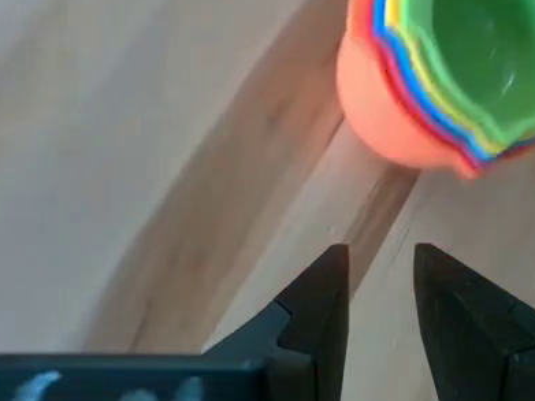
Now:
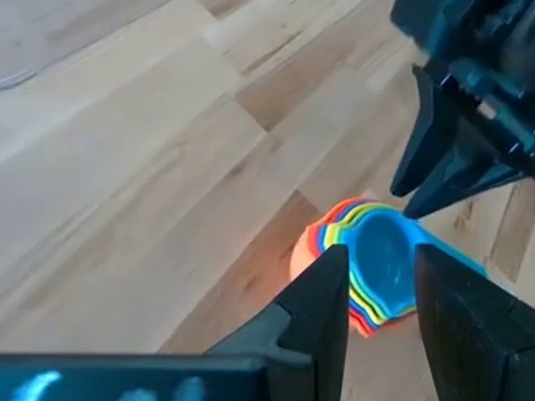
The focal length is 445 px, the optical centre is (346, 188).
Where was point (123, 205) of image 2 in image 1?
[44, 3]
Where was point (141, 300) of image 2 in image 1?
[105, 152]
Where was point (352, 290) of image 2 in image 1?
[442, 101]
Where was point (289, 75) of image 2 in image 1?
out of view
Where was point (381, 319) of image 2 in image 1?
[496, 145]
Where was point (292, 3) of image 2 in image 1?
out of view
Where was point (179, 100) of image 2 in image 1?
out of view
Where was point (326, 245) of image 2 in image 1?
[387, 22]
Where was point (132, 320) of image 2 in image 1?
[96, 183]
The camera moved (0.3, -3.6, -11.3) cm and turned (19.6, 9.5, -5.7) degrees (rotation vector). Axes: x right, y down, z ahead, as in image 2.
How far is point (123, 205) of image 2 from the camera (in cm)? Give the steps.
Same point in image 1: (44, 3)
Lens distortion: small
Corrected for the turn = (44, 3) rotated by (-19.6, -9.5, 5.7) degrees = (-27, 120)
Parallax in x = -27 - 123 = -150 px
Pixels from centre = -27 - 346 = -373 px
Depth = (focal length × move right - pixels from centre × move ahead) / parallax = (445 × 0.3 - (-373) × (-11.3)) / (-150) = (133.5 - 4214.9) / (-150) = -4081.4 / (-150) = 27.2 cm
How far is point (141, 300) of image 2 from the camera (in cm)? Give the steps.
Same point in image 1: (105, 152)
Lens distortion: small
Corrected for the turn = (105, 152) rotated by (-19.6, -9.5, 5.7) degrees = (-11, 280)
Parallax in x = -11 - 141 = -152 px
Pixels from centre = -11 - 346 = -357 px
Depth = (focal length × move right - pixels from centre × move ahead) / parallax = (445 × 0.3 - (-357) × (-11.3)) / (-152) = (133.5 - 4034.1) / (-152) = -3900.6 / (-152) = 25.7 cm
